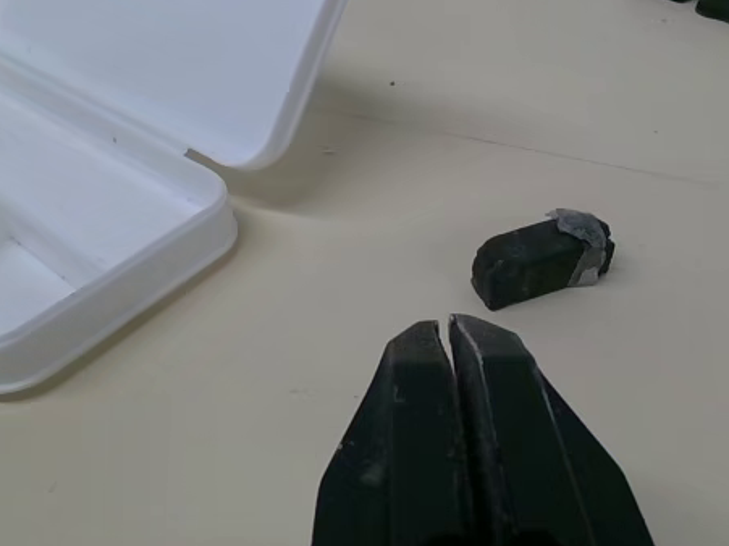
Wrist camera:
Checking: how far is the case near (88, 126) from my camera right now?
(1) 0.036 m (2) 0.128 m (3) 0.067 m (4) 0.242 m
4
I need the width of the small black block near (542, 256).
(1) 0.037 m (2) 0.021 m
2
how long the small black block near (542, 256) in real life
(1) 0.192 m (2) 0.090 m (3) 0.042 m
3
